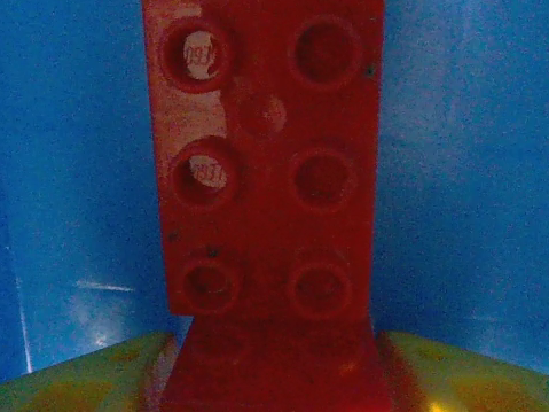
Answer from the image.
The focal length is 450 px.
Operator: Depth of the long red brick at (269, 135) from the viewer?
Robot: About 2.5 inches from the camera.
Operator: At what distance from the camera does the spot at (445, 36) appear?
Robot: Approximately 2.9 inches.
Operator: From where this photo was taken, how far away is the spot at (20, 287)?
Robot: About 3.8 inches.
